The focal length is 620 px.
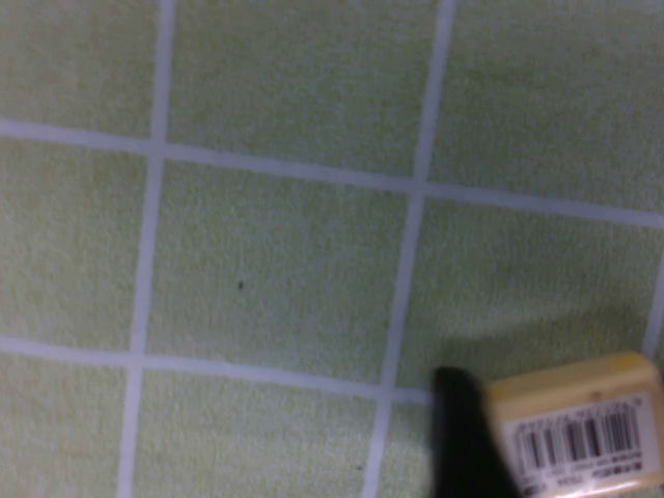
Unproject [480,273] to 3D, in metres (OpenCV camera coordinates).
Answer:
(0.031, 0.003, 0.128)

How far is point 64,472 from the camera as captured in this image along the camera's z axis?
0.453 feet

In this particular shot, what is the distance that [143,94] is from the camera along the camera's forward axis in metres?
0.126

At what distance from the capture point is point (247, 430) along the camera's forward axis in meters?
0.134

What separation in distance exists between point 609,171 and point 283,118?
6.5 centimetres

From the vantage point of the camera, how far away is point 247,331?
0.436 ft

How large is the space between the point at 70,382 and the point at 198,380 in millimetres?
27

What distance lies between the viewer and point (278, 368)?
0.433 ft

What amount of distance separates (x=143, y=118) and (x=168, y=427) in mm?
66

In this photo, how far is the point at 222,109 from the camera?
0.126 meters

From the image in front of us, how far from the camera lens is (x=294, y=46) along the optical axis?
0.408 feet

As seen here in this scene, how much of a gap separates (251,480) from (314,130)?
77mm

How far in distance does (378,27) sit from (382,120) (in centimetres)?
1.8

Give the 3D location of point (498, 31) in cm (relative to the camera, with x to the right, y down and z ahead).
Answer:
(3.3, -4.4, 12.3)

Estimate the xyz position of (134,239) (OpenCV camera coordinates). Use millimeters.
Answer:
(-40, -4, 130)

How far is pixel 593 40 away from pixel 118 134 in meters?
0.095

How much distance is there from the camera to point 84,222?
0.425ft

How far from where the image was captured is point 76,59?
4.91 inches
